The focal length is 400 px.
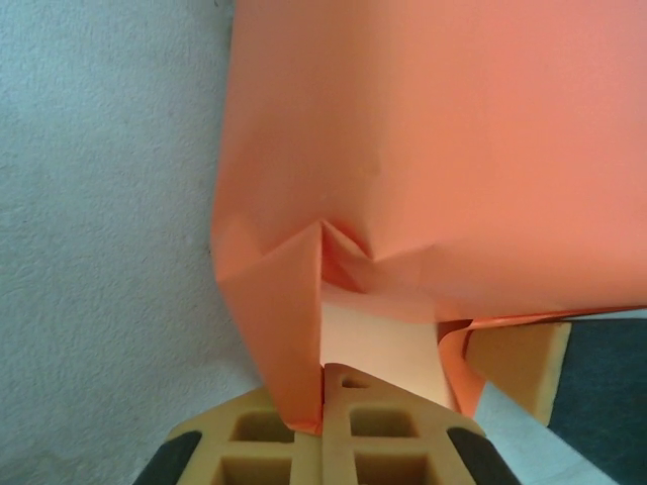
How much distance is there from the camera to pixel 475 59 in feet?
0.262

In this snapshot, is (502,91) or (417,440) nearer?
(417,440)

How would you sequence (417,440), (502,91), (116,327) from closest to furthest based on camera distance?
(417,440) → (502,91) → (116,327)

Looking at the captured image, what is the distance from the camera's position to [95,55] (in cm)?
10.9

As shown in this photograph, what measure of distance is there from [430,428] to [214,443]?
0.113 feet

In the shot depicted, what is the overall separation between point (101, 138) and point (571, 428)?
0.547 feet

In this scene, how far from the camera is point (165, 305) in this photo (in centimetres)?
11.0

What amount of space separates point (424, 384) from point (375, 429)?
0.087 meters

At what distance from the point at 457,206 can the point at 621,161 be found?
0.049 metres

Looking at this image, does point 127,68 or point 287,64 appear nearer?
point 287,64

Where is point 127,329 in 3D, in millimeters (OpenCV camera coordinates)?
(-51, 24, 104)

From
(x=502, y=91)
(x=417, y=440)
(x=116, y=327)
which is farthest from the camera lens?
(x=116, y=327)

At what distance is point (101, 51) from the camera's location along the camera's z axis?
0.110 metres

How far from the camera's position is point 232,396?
0.116 metres

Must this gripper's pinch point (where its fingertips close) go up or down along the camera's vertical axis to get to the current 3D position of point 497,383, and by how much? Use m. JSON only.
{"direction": "down", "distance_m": 0.019}

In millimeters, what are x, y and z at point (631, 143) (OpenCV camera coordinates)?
(74, -23, 93)

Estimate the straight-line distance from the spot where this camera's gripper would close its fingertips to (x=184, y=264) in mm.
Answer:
52

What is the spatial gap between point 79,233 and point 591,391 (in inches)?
6.21

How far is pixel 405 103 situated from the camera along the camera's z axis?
7.5cm

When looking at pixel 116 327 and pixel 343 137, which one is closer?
pixel 343 137

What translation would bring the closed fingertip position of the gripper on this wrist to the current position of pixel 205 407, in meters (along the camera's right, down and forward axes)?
(-0.033, 0.014, 0.018)

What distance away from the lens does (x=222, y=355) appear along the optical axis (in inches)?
4.57

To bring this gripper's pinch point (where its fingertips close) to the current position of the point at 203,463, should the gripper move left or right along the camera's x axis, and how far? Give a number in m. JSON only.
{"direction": "left", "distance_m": 0.017}

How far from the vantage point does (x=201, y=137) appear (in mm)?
121

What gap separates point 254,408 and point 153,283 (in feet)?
0.177

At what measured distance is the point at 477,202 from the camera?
0.077 meters

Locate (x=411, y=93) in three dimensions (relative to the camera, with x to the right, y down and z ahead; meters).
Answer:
(0.018, -0.028, 0.076)
